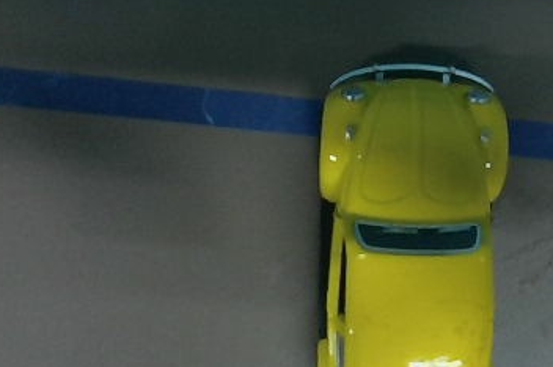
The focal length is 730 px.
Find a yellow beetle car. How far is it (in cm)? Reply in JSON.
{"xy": [412, 132], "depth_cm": 17.8}
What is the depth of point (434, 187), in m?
0.175
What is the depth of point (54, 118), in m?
0.198
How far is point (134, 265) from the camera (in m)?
0.203
